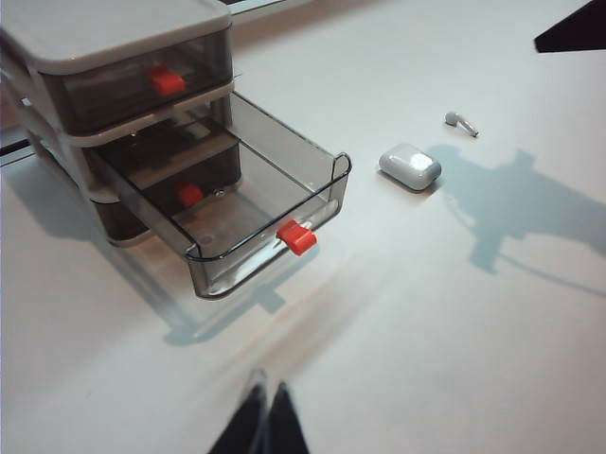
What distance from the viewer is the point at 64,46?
0.814 feet

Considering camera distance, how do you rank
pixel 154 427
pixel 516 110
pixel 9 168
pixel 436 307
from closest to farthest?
pixel 154 427 → pixel 436 307 → pixel 9 168 → pixel 516 110

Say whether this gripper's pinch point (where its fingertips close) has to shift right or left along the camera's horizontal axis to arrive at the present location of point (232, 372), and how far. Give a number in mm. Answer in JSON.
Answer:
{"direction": "left", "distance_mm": 42}

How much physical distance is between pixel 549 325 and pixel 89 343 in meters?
0.329

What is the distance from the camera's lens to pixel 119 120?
28.4 cm

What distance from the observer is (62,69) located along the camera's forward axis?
0.241 m

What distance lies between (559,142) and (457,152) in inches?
4.99

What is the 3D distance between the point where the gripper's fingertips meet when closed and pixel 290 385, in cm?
19.6

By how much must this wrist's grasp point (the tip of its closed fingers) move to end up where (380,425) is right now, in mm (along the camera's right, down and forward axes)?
(52, 84, 171)

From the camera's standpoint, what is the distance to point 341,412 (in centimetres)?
27.0

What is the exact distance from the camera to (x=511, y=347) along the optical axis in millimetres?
309

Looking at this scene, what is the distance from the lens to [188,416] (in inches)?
10.35

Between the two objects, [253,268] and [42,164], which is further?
[42,164]

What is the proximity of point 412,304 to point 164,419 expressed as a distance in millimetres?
188

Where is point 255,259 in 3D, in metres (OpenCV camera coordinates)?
(-0.034, 0.019, 0.260)

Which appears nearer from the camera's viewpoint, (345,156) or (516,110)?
(345,156)

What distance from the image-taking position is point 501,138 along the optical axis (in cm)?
49.0

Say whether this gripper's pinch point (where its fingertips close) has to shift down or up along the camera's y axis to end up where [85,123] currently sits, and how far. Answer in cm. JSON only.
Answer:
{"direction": "up", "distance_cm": 10.4}

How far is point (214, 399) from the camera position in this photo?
271mm

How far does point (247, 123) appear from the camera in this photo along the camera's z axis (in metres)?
0.348

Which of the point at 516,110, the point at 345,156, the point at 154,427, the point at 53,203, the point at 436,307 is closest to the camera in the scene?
the point at 154,427

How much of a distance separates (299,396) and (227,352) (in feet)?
0.188

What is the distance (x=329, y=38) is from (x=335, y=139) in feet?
0.836

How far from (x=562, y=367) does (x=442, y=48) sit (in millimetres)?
500

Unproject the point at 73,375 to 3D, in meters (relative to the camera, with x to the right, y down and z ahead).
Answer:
(-0.152, 0.094, 0.276)

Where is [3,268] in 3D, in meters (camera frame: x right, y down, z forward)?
(-0.234, 0.030, 0.328)

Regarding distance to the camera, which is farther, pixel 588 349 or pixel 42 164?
pixel 42 164
